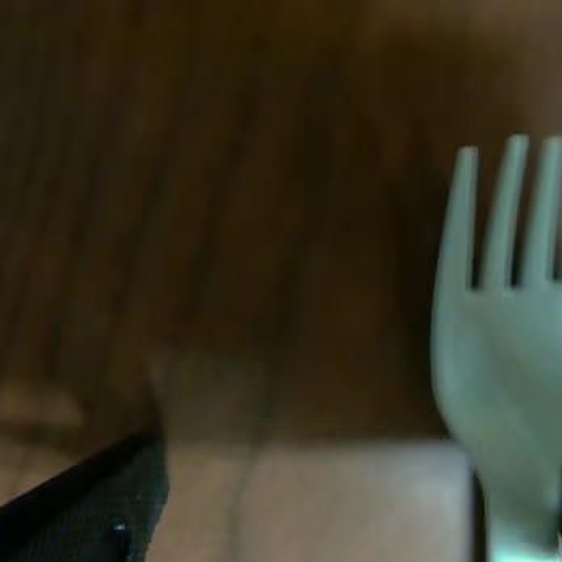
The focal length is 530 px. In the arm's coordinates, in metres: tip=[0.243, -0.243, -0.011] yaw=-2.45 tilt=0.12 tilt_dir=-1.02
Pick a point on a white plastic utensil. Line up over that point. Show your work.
White plastic utensil: at (514, 330)
Going straight down, the gripper lands at: (355, 473)
Error right in the picture: about 0.024 m
Error up in the picture: about 0.031 m
Picture right, in the arm's axes = (cos(yaw), sin(yaw)) = (cos(-2.45), sin(-2.45)) = (-0.770, -0.638)
Picture up, in the arm's axes = (-sin(yaw), cos(yaw)) = (0.638, -0.770)
Move = error right * picture right + error up * picture up = 0.024 * (-0.770, -0.638) + 0.031 * (0.638, -0.770) = (0.001, -0.039) m
New position = tip + move = (0.243, -0.243) + (0.001, -0.039) = (0.244, -0.282) m
Length of the move = sqrt(0.001^2 + (-0.039)^2) = 0.039 m
Already lined up (within 0.02 m)? 0.039 >= 0.02, so no
